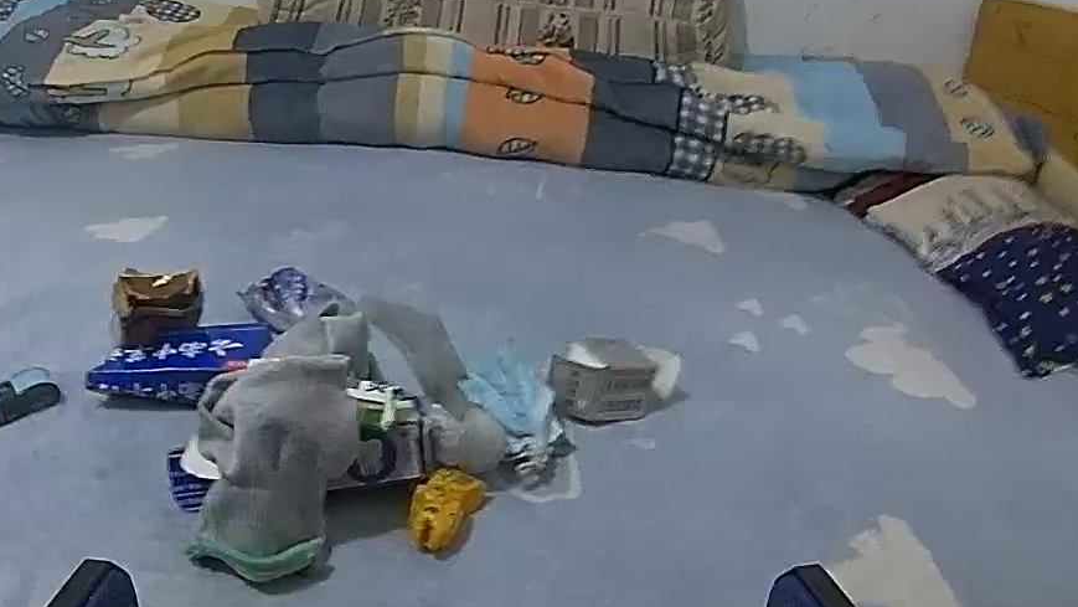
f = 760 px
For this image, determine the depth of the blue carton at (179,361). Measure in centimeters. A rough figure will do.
Approximately 43 centimeters.
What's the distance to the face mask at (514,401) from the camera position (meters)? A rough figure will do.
Approximately 0.43 meters.
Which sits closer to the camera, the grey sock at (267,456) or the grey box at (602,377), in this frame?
The grey sock.
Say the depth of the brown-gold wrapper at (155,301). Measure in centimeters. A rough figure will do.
Approximately 42 centimeters.
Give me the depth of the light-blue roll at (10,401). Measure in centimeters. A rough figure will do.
Approximately 40 centimeters.
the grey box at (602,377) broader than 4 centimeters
Yes.
